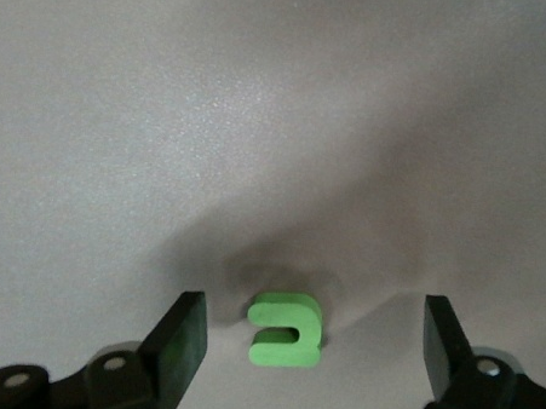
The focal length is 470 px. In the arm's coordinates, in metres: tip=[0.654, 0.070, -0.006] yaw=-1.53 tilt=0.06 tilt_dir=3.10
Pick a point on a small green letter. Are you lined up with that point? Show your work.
Small green letter: at (283, 327)
Going straight down, the gripper lands at: (314, 325)
Error right in the picture ≈ -0.011 m
Error up in the picture ≈ 0.000 m
Picture right, in the arm's axes = (cos(yaw), sin(yaw)) = (cos(-1.53), sin(-1.53)) = (0.041, -0.999)
Picture up, in the arm's axes = (-sin(yaw), cos(yaw)) = (0.999, 0.041)
Move = error right · picture right + error up · picture up = -0.011 · (0.041, -0.999) + 0.000 · (0.999, 0.041) = (0.000, 0.011) m
Target = tip + move = (0.654, 0.070) + (0.000, 0.011) = (0.654, 0.081) m
Length of the move = √(0.000² + 0.011²) = 0.011 m
Lined up (within 0.02 m)? 0.011 < 0.02, so yes
